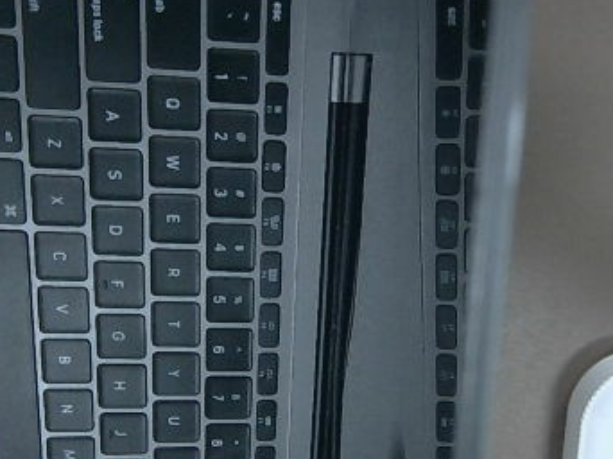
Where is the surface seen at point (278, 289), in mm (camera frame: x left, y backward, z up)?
(10, -287, -21)

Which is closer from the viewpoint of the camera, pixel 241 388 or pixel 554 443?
pixel 241 388

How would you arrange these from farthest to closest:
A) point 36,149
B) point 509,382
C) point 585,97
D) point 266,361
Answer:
1. point 509,382
2. point 585,97
3. point 266,361
4. point 36,149

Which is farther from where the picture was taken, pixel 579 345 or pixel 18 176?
pixel 579 345

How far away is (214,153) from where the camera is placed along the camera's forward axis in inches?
10.72

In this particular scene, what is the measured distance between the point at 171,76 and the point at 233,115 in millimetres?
23

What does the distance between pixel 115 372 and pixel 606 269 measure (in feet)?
0.665

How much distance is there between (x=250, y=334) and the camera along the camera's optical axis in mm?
290

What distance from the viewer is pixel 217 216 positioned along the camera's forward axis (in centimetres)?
27.8

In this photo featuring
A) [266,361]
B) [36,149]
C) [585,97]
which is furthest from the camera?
[585,97]

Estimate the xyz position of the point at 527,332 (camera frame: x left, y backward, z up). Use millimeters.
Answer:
(-93, -344, -43)

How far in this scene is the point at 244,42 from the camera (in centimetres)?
26.5

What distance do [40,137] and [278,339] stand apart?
10.3cm

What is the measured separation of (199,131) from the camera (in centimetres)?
27.0

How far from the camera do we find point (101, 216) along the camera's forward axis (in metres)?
0.274

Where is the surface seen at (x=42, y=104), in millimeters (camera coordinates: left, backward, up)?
(81, -263, 38)

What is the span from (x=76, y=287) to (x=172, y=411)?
0.183 feet

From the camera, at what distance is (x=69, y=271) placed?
0.913 ft

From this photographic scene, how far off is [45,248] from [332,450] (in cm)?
11.5

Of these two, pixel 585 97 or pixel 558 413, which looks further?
pixel 558 413

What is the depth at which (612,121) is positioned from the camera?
328 millimetres

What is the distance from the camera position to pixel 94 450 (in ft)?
0.973

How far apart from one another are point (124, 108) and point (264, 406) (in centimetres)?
11.4
